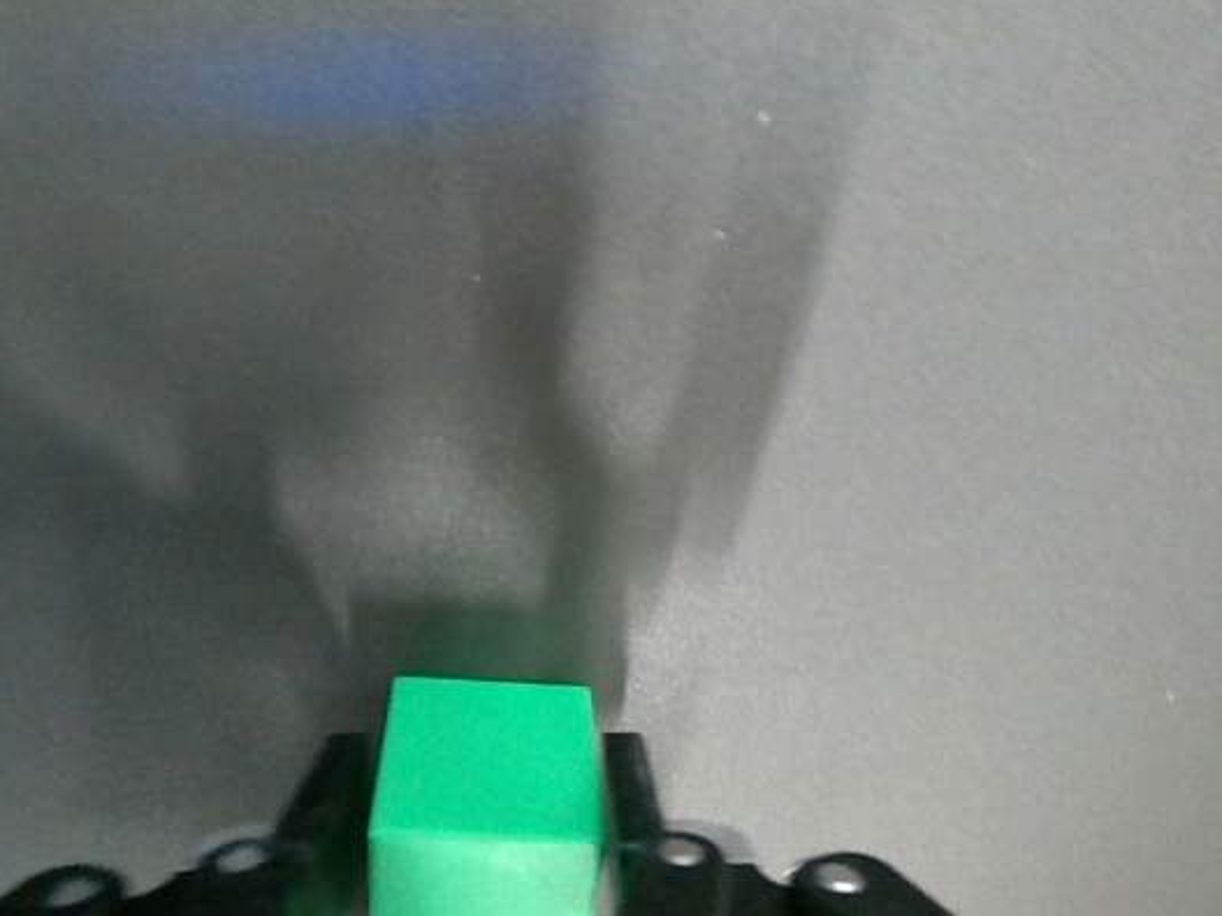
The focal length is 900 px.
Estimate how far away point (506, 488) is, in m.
0.140
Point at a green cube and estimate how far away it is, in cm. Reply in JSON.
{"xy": [485, 819], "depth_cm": 12.5}
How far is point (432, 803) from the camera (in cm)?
12.7
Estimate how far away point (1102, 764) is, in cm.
17.6
